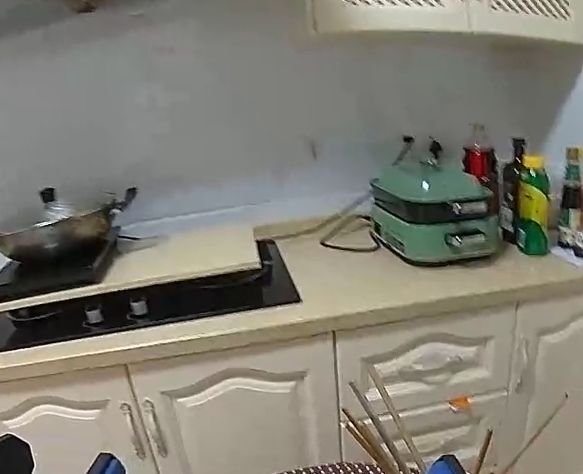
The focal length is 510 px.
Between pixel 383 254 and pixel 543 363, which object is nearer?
pixel 543 363

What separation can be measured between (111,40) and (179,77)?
218 mm

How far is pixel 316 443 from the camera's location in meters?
1.004

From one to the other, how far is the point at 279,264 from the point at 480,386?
0.538 metres

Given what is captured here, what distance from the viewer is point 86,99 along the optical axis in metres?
1.288

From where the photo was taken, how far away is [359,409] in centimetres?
99.6

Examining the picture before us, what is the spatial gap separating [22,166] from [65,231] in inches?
17.19

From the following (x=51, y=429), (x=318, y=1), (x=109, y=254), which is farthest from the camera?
(x=109, y=254)

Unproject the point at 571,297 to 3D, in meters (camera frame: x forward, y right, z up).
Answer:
(1.002, 0.614, -0.109)

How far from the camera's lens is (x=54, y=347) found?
90.8cm

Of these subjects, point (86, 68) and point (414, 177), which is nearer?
point (414, 177)

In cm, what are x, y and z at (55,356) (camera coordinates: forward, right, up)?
(87.5, -44.5, -21.1)

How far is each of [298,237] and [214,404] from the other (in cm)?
57.1

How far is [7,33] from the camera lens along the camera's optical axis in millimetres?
1194

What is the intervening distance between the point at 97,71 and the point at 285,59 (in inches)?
19.74

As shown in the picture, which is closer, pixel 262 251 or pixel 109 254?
pixel 109 254

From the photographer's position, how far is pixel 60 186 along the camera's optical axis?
1335 millimetres

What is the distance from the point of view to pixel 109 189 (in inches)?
53.64

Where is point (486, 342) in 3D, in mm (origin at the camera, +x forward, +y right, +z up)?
(997, 406, -207)

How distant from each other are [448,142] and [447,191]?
17.22 inches

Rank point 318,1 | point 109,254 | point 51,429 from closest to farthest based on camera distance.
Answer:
1. point 51,429
2. point 318,1
3. point 109,254

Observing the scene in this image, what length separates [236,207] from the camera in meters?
1.424

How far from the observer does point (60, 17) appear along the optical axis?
121.4 cm
